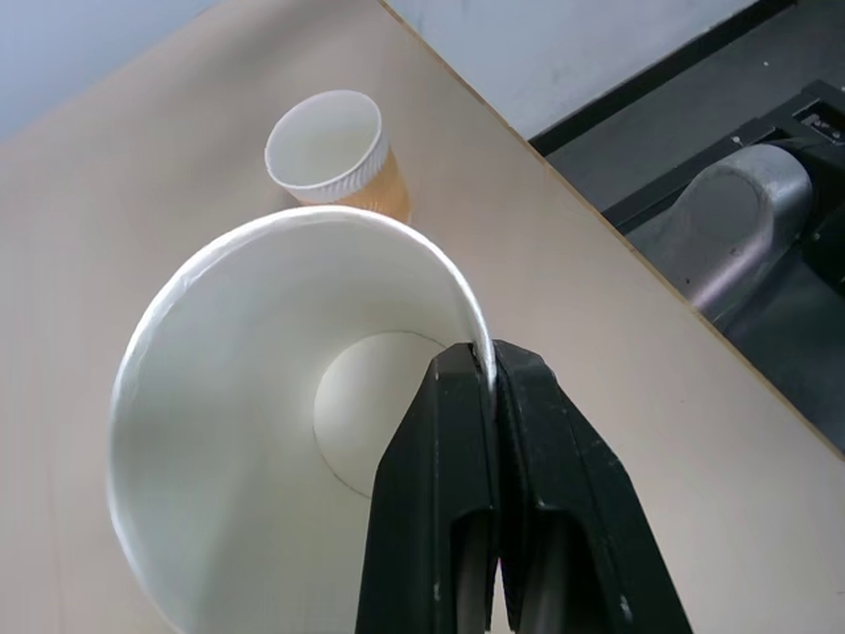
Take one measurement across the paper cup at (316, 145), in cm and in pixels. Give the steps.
Actual span ≈ 7.2 cm
Opposite edges: (270, 137), (394, 159)
Apparent span = √((394 − 270)² + (159 − 137)²) = 126 px
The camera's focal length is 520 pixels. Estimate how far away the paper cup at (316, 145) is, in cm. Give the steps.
Depth = focal length × actual span ÷ apparent span = 520 × 7.2 ÷ 126 = 29.7 cm
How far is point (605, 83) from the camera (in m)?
1.048
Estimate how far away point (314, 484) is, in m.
0.146
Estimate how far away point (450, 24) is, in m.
0.809
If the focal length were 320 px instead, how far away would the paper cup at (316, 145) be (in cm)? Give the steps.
Depth = focal length × actual span ÷ apparent span = 320 × 7.2 ÷ 126 = 18.3 cm
